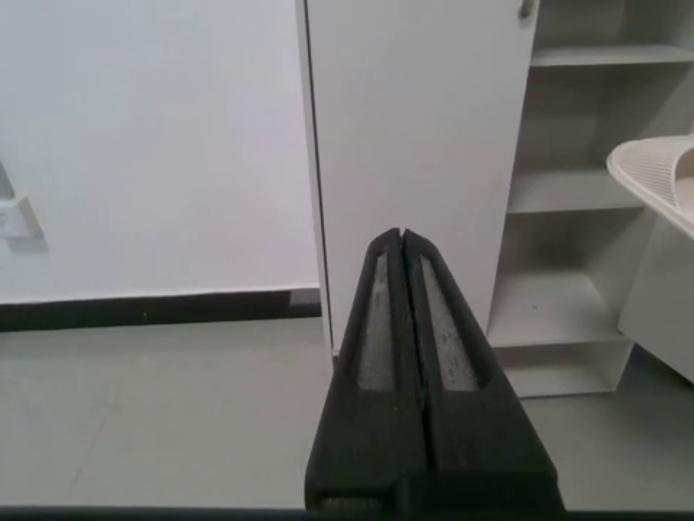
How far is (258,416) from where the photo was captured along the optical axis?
84.5 cm

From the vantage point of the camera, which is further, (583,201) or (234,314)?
(234,314)

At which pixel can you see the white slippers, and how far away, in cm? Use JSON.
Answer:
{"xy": [690, 172], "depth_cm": 40.1}

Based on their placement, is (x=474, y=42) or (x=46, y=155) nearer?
(x=474, y=42)

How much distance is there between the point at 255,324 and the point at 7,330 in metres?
0.534

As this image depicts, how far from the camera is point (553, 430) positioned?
2.649 ft

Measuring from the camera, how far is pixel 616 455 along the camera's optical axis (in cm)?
77.0

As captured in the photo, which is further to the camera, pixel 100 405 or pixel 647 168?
pixel 100 405

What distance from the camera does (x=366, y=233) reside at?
0.637 m

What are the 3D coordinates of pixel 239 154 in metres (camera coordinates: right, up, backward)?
(-0.194, 0.191, -0.856)

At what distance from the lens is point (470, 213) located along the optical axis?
0.635 m

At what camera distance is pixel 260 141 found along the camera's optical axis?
845 mm

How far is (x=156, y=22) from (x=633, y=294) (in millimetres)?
870

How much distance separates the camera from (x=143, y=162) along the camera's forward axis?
0.859 m

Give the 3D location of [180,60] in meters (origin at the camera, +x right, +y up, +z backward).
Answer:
(-0.273, 0.327, -0.778)

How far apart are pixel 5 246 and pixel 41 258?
2.61 inches

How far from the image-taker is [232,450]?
31.15 inches

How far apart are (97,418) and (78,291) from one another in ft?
0.943
